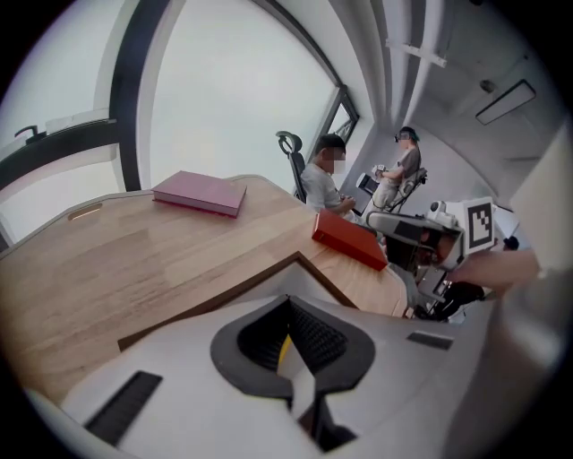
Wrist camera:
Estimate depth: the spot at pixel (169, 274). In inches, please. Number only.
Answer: 6.7
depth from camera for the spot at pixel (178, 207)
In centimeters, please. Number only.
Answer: 28.8
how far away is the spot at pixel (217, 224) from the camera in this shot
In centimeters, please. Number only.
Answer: 29.4
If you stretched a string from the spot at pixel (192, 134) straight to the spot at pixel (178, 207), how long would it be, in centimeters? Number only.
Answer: 60.3
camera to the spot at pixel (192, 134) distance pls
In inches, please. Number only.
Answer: 22.3
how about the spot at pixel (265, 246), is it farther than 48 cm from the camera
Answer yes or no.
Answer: No.
